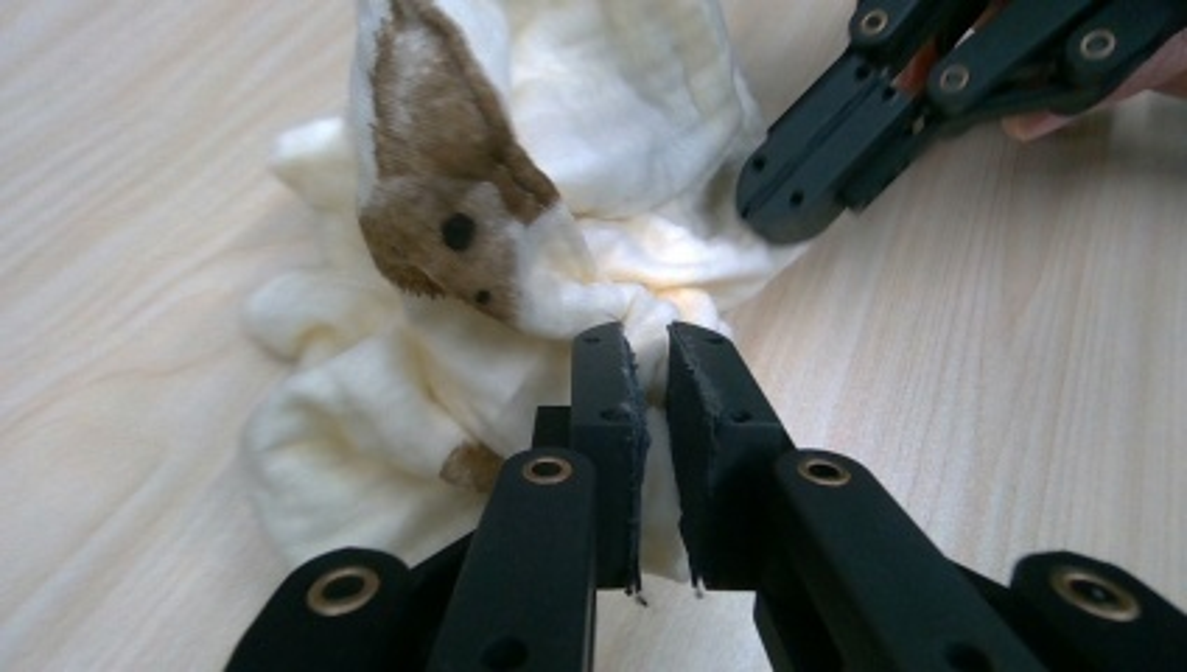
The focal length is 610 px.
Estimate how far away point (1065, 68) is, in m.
0.111
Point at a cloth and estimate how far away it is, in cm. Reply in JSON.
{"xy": [516, 177], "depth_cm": 8.3}
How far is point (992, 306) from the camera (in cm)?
17.4
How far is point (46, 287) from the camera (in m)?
0.137
